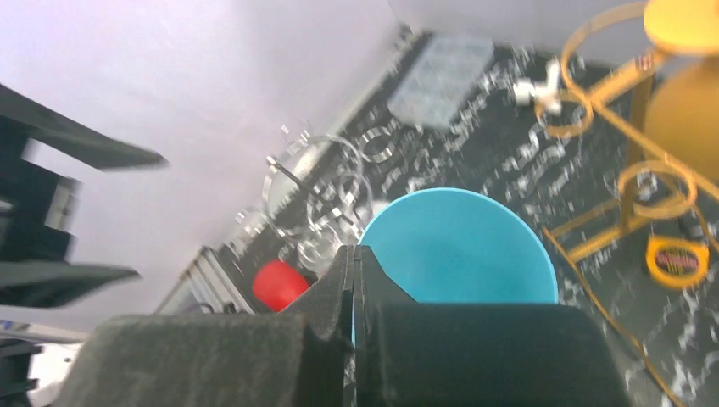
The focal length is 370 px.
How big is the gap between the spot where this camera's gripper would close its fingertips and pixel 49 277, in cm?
22.0

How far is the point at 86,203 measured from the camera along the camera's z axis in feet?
2.207

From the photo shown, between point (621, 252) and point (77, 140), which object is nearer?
point (77, 140)

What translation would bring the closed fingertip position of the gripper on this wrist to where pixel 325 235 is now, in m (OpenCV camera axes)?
(-0.061, 0.038, 0.580)

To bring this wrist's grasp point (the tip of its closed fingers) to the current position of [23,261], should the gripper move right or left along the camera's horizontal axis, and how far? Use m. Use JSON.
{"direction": "left", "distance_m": 0.235}

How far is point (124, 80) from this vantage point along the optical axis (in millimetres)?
625

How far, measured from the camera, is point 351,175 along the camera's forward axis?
0.769 metres

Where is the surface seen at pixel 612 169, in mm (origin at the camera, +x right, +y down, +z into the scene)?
(370, -56, 533)

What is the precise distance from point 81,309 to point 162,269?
16.6 cm

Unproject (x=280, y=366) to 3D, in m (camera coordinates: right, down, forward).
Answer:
(-0.007, 0.014, 0.032)

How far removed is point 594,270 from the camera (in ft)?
1.597

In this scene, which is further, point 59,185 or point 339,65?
point 339,65

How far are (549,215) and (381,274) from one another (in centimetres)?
51.8

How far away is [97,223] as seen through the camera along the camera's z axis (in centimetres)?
70.0

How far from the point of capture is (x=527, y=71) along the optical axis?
2.226ft

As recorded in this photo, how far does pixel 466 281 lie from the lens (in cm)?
18.1

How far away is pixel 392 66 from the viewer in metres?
0.866

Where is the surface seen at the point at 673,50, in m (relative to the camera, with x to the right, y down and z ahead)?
(0.194, -0.097, 0.225)

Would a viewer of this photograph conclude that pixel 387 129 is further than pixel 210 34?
Yes

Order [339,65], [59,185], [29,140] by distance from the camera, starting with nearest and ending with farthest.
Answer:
[29,140] → [59,185] → [339,65]

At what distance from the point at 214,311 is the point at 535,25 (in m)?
0.837

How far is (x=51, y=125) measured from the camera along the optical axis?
26.7cm

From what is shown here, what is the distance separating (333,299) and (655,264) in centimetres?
51.7

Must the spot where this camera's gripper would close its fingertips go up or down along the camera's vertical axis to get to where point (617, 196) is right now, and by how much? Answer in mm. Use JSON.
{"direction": "up", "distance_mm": 33}

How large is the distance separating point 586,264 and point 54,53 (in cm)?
83.4

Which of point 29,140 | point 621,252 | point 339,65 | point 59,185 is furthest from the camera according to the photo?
point 339,65

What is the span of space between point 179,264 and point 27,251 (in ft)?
2.056
